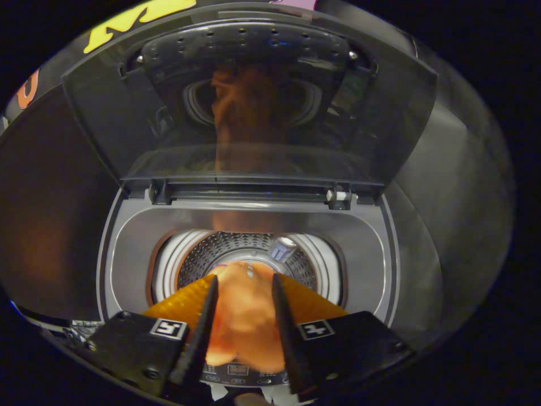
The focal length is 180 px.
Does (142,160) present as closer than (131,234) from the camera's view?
Yes

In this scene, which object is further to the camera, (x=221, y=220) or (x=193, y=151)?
(x=221, y=220)

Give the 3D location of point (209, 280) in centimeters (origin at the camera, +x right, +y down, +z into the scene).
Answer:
(-4.9, 7.4, 13.1)

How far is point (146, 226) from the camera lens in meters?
0.21

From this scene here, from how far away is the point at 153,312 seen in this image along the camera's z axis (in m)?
0.07

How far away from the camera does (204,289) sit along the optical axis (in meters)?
0.11

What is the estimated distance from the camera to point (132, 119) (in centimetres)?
11.5

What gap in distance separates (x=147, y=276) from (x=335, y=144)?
313 millimetres

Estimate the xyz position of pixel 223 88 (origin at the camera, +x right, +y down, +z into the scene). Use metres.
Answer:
(-0.033, -0.102, 0.109)

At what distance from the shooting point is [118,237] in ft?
0.56

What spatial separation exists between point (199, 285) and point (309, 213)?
0.15 metres

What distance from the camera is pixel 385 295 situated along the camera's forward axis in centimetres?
16.8

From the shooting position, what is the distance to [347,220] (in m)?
0.22

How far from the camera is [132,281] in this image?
0.17 meters

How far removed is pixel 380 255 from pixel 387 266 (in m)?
0.02

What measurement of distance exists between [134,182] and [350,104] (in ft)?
0.88

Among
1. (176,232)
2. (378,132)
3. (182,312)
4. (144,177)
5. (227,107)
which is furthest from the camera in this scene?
(176,232)

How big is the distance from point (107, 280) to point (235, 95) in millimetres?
276

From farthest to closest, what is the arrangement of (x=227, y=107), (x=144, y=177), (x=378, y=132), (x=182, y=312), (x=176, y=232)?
(x=176, y=232), (x=144, y=177), (x=378, y=132), (x=227, y=107), (x=182, y=312)

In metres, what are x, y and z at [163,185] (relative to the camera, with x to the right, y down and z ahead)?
(-0.137, -0.026, 0.203)

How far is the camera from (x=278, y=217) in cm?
22.9

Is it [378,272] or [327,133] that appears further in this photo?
[378,272]

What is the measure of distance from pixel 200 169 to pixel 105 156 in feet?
0.43
